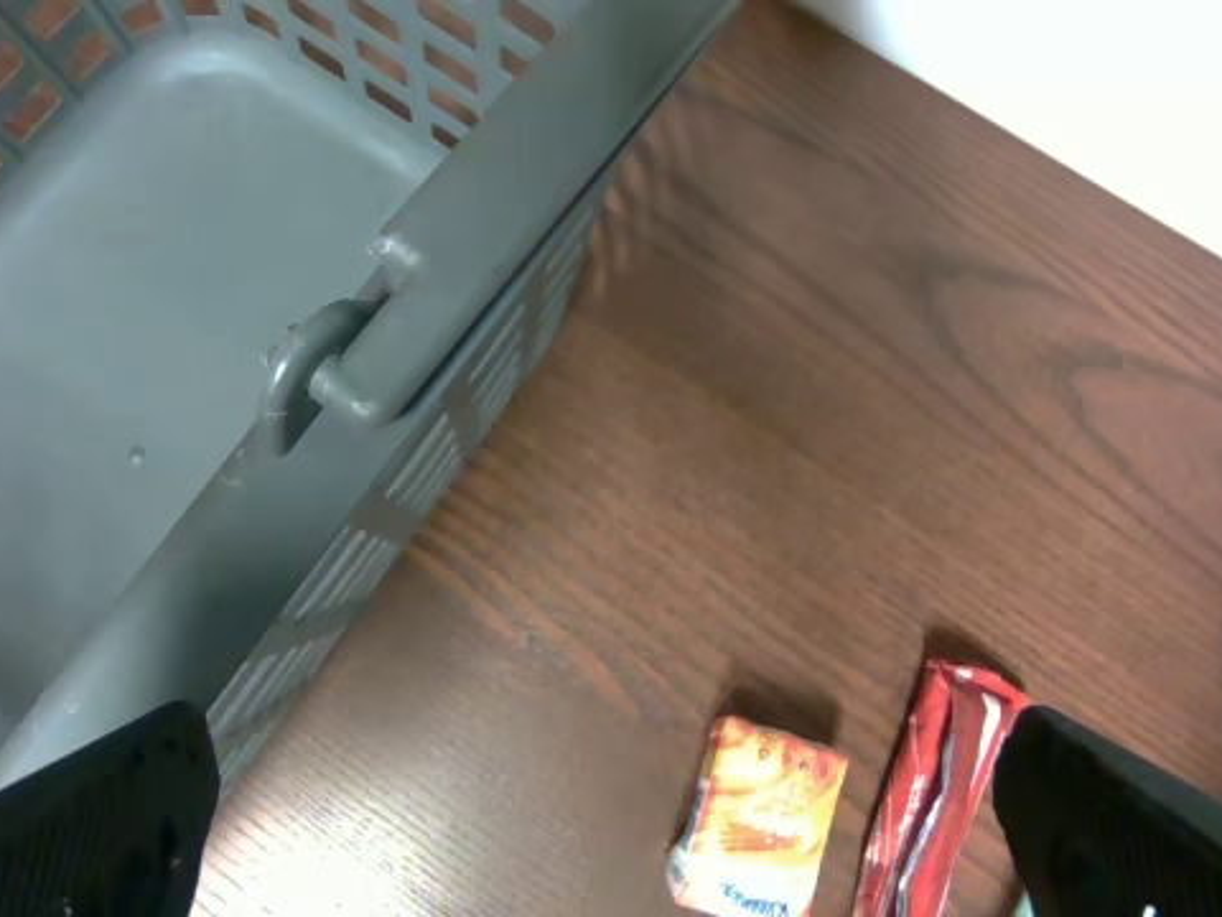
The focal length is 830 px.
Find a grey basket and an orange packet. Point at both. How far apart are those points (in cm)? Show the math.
Grey basket: at (143, 227), depth ≈ 33.9 cm
Orange packet: at (749, 852), depth ≈ 32.1 cm
Gap across the image ≈ 35.0 cm
Depth gap = 33.9 − 32.1 = 1.8 cm
Straight-line distance = √(gap across the image² + depth gap²) = √(35.0² + 1.8²) = 35.0 cm
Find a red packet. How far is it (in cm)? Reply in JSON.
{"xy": [968, 704], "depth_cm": 34.7}
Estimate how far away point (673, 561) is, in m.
0.373
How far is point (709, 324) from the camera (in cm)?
39.6
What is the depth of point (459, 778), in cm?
35.1
